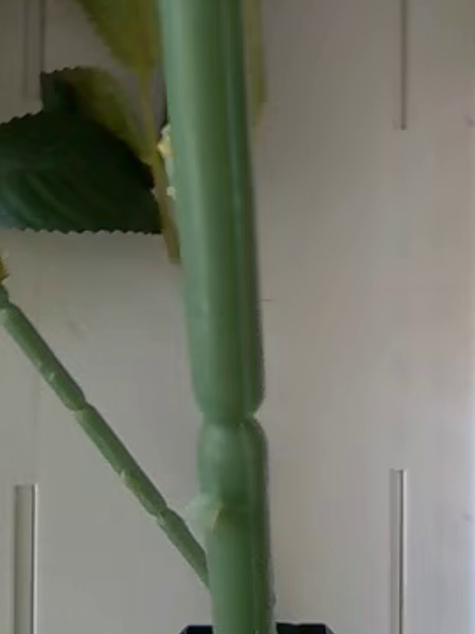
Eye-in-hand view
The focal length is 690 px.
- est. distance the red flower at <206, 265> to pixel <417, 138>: 17.3 cm
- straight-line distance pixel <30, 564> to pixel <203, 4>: 16.9 cm
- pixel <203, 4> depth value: 4.8 cm
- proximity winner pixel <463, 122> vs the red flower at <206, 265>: the red flower at <206, 265>
